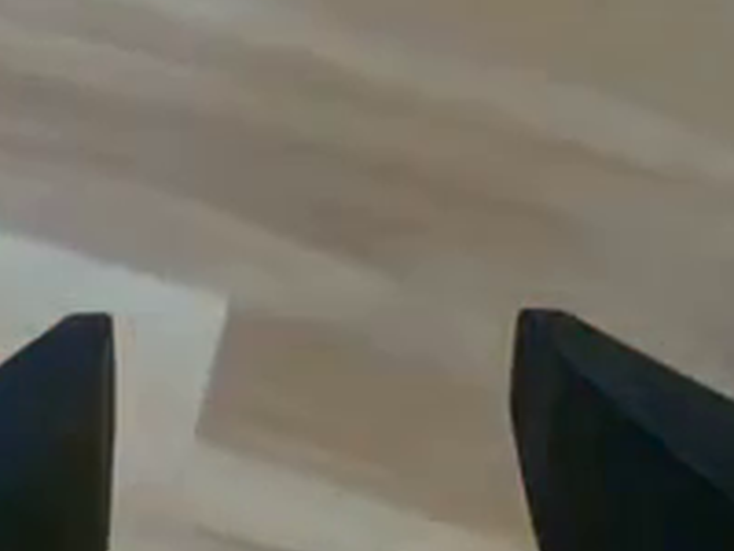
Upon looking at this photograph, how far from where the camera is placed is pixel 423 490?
10.04 inches

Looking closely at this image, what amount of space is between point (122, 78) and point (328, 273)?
5.7cm

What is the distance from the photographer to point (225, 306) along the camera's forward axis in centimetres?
24.7

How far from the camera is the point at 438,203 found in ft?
0.783

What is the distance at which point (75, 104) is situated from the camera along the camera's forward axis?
237 millimetres

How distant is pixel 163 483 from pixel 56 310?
4.4cm

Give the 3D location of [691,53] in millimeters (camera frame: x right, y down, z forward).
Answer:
(60, -42, 229)

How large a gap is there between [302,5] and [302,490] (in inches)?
3.98

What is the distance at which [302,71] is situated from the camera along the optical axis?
233 millimetres

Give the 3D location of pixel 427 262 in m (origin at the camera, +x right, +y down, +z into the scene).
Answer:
(0.011, -0.003, 0.242)

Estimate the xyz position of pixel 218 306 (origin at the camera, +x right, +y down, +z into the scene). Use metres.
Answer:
(-0.031, 0.006, 0.247)

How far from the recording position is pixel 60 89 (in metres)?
0.236

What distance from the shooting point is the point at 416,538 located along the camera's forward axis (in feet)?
0.846

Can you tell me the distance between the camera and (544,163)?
9.28 inches

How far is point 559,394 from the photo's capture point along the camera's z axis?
0.323 ft

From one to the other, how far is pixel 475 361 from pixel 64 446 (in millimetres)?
173
